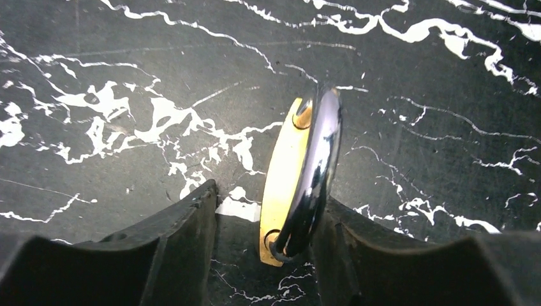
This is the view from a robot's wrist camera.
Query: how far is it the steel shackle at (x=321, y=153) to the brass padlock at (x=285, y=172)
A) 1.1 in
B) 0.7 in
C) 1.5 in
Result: C
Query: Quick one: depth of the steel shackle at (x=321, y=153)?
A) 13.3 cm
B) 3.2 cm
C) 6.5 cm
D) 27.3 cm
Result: C
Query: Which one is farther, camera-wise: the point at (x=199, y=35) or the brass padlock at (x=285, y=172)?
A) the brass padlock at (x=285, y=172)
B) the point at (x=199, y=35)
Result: B
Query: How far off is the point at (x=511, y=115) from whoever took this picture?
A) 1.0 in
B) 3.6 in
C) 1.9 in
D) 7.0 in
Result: D
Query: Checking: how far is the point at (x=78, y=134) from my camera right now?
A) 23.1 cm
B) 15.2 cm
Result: B
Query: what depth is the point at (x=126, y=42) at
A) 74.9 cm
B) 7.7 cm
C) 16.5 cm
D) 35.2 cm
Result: C
